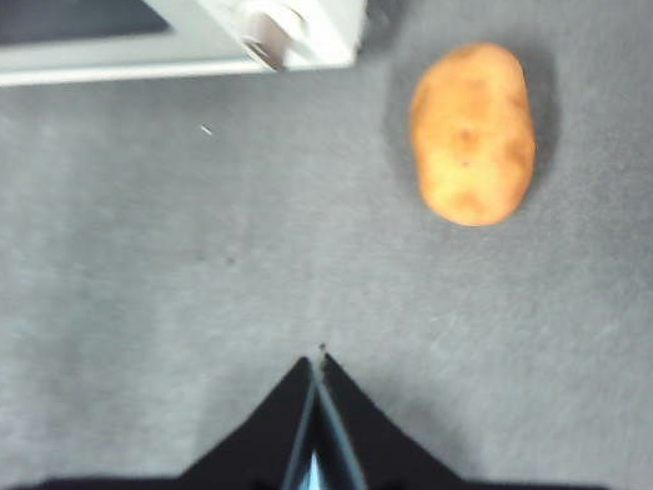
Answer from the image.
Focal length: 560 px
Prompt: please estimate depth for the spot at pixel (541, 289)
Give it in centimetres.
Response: Roughly 30.3cm.

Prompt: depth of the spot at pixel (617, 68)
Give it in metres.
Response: Maybe 0.312m.

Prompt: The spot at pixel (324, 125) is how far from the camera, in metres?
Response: Depth: 0.369m.

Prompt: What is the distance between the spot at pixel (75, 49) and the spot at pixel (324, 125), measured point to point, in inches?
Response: Close to 6.9in.

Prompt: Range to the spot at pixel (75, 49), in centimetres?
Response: 38.0cm.

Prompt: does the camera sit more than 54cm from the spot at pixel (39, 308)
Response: No.

